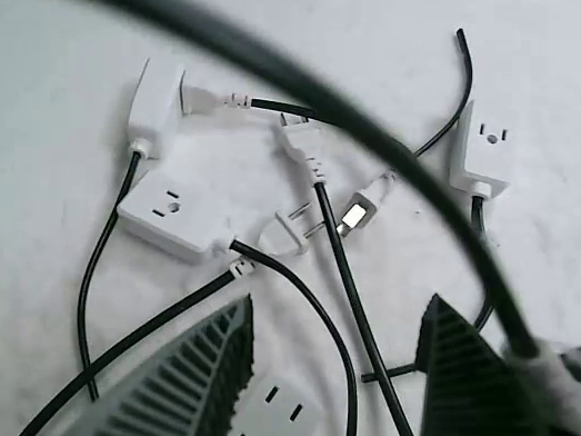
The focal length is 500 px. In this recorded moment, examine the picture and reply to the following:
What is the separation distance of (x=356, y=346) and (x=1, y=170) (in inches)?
8.18

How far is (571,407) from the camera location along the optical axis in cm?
9.9

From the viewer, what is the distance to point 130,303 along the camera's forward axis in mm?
238

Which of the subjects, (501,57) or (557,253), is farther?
(501,57)

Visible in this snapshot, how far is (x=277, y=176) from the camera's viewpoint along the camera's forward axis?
0.275m

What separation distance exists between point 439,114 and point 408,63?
4.2 cm

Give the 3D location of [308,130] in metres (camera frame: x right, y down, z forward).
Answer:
(0.010, -0.048, 0.277)

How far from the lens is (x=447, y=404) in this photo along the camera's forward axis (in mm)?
90

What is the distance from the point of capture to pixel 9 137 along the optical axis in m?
0.280

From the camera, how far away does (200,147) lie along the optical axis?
0.281 metres

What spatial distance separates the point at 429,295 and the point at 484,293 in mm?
27

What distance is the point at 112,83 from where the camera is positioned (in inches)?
11.84

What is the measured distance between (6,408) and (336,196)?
183 mm

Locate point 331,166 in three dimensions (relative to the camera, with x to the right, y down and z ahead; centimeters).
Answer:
(2.3, -2.9, 28.0)

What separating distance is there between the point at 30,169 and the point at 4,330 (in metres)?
0.089

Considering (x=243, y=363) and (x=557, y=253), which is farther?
(x=557, y=253)

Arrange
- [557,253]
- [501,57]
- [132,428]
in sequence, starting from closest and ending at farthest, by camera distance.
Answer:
[132,428]
[557,253]
[501,57]

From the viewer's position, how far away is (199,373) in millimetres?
97

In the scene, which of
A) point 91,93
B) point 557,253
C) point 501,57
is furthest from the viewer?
point 501,57

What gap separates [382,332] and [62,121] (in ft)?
0.691

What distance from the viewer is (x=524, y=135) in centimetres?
29.6

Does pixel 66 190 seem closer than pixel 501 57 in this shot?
Yes

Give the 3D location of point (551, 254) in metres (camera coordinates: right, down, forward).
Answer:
(0.134, 0.018, 0.261)
